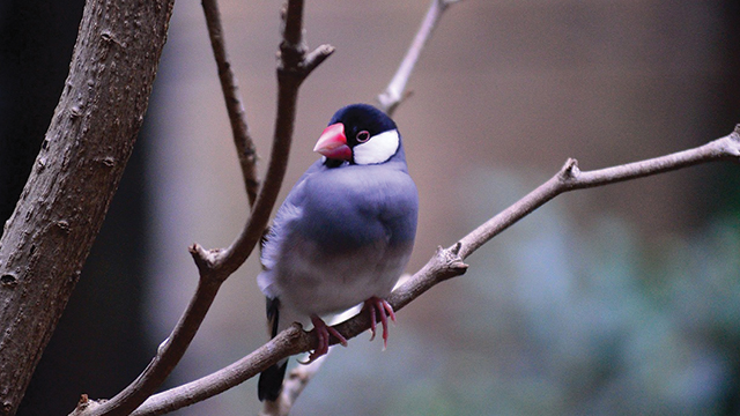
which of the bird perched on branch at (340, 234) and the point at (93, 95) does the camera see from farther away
The bird perched on branch at (340, 234).
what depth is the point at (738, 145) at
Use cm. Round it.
About 38 centimeters.
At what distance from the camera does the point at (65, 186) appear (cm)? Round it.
About 32 centimeters.
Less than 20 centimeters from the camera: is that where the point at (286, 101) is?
No.
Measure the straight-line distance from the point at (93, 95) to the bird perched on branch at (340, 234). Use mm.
About 114 millimeters.
